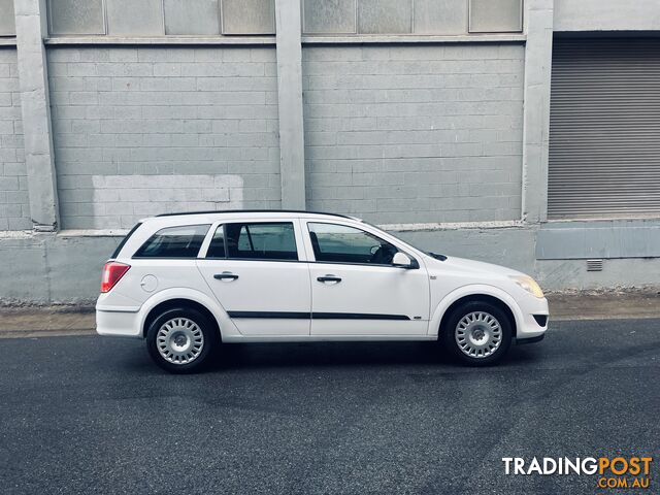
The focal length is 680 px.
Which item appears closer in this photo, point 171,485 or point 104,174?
point 171,485

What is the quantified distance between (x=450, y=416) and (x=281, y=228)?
2.68m

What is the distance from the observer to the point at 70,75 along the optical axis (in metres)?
10.8

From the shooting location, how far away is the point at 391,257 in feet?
23.1

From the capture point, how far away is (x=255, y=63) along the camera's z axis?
35.6 ft

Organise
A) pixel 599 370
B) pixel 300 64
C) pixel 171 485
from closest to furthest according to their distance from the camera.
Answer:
1. pixel 171 485
2. pixel 599 370
3. pixel 300 64

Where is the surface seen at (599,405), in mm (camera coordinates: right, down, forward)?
(2287, 1342, 5758)

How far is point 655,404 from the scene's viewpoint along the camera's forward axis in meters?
5.76

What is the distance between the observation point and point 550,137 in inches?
455

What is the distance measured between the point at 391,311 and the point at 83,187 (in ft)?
20.8

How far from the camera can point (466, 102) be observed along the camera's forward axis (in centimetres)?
1109

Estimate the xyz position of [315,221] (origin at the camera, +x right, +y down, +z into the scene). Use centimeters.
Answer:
(-16, -28, 716)

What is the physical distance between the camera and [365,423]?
5461 millimetres

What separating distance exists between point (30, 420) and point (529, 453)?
13.2 feet

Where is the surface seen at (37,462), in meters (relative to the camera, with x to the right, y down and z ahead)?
(-2.06, 1.51, 4.78)

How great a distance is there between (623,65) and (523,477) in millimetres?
9257

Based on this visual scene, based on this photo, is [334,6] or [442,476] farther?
[334,6]

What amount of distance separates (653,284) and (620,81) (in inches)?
136

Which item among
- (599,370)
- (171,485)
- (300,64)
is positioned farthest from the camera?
(300,64)

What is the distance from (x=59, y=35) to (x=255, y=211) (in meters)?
5.72

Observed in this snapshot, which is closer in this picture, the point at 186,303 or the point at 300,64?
the point at 186,303

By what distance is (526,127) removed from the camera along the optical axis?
11.0 meters

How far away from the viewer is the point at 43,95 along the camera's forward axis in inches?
414
